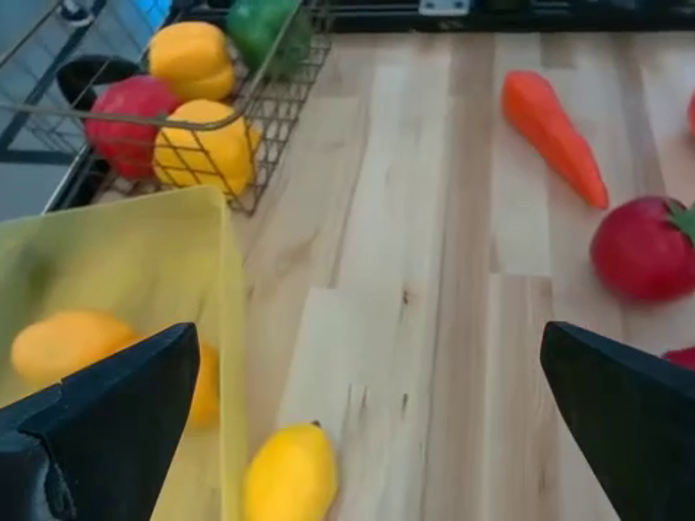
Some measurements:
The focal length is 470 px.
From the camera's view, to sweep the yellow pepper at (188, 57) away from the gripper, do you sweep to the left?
yes
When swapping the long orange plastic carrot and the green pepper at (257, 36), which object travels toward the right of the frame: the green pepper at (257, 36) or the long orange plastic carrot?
the green pepper
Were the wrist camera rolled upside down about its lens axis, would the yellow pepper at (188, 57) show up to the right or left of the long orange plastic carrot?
right
